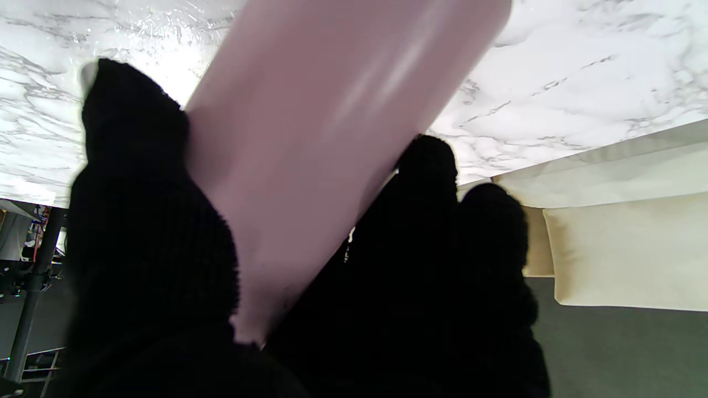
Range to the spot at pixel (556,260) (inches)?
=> 18.1 in.
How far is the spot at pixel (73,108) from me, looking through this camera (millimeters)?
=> 300 mm.
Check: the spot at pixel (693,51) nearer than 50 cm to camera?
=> Yes.
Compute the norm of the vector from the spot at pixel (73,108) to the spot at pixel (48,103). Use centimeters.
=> 2.1 cm.
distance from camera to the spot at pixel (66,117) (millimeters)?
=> 317 mm.
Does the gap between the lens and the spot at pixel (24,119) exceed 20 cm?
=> Yes.
